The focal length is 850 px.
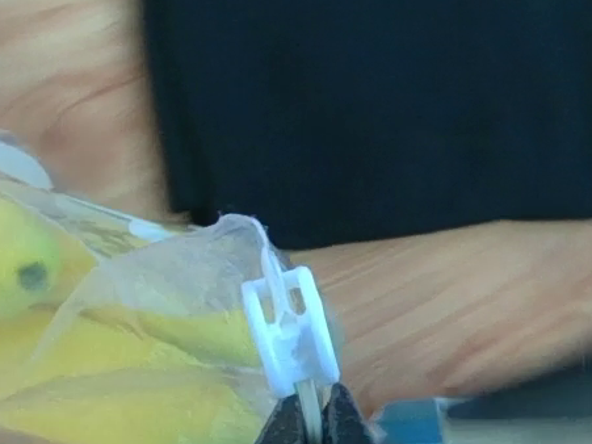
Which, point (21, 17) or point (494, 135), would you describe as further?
point (494, 135)

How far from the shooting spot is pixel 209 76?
42.2 centimetres

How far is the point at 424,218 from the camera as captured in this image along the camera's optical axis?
0.46m

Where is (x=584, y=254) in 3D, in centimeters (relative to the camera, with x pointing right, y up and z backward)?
(17.4, -2.0, -50.6)

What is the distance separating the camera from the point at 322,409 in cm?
13.0

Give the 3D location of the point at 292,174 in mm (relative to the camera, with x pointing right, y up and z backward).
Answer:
(-1, 23, -429)

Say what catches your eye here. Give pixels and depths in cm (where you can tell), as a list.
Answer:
- black cloth (369,17): 47.4 cm
- zip-top bag (63,413)

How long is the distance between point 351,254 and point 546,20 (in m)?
0.20

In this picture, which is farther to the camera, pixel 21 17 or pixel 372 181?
pixel 372 181

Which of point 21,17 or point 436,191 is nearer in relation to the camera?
point 21,17

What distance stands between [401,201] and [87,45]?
0.575 ft

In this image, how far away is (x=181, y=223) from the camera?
1.367 ft

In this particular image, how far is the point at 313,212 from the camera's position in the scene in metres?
0.43

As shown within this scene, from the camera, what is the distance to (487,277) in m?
0.47

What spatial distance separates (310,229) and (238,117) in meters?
0.07

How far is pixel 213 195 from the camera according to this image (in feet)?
1.32

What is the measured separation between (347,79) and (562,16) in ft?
0.52

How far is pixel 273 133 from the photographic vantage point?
0.43m
